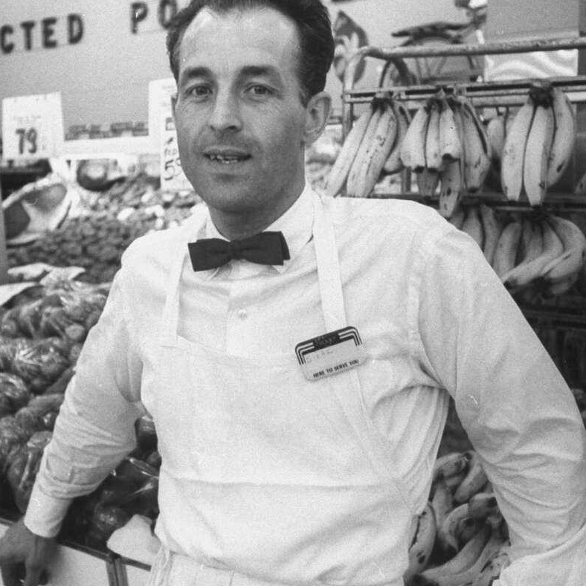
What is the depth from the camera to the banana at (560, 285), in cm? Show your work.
Edge pixels: (544, 282), (580, 273)
Physical size parallel to the image plane ≈ 9.3 cm
Size in the image = √((580 − 544)² + (282 − 273)²) = 37 px
Focal length ≈ 850 px
Distance from the camera = focal length × physical size / size in the image = 850 × 9.3 / 37 = 213.6 cm
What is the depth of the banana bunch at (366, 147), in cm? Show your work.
Edge pixels: (390, 97), (340, 196)
Physical size parallel to the image plane ≈ 32.3 cm
Size in the image = √((390 − 340)² + (196 − 97)²) = 111 px
Distance from the camera = focal length × physical size / size in the image = 850 × 32.3 / 111 = 247.3 cm
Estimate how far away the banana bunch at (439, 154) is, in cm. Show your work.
Edge pixels: (412, 116), (482, 186)
Physical size parallel to the image plane ≈ 27.1 cm
Size in the image = √((482 − 412)² + (186 − 116)²) = 99 px
Distance from the camera = focal length × physical size / size in the image = 850 × 27.1 / 99 = 232.7 cm
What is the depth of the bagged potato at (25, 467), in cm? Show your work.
Edge pixels: (48, 430), (19, 514)
Physical size parallel to the image plane ≈ 22.0 cm
Size in the image = √((48 − 19)² + (514 − 430)²) = 89 px
Distance from the camera = focal length × physical size / size in the image = 850 × 22.0 / 89 = 210.1 cm
